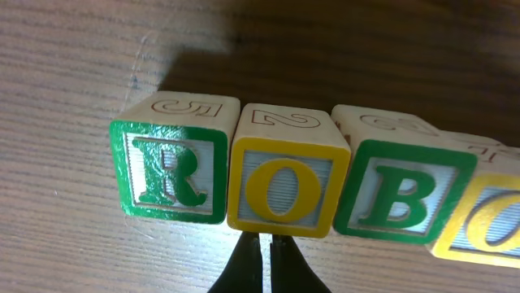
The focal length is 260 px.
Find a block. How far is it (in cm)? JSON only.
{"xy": [172, 133], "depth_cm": 6.4}
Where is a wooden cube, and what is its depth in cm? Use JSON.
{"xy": [412, 168], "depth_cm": 6.6}
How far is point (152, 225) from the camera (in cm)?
11.7
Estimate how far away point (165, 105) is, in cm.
7.7
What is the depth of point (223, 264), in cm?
12.5
